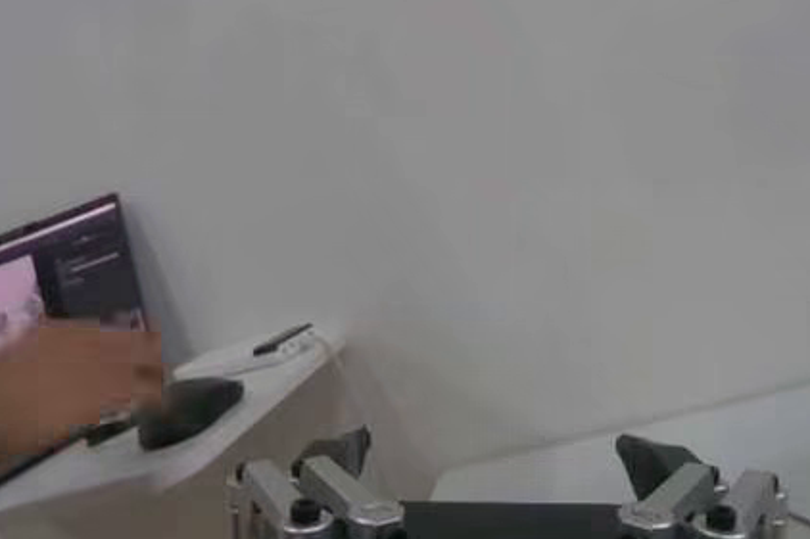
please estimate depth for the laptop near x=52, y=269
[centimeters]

82.2 centimeters

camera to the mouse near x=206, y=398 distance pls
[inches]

20.1 inches

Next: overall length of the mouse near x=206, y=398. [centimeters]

8.5 centimeters

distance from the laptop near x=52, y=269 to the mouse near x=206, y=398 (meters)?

0.470 meters

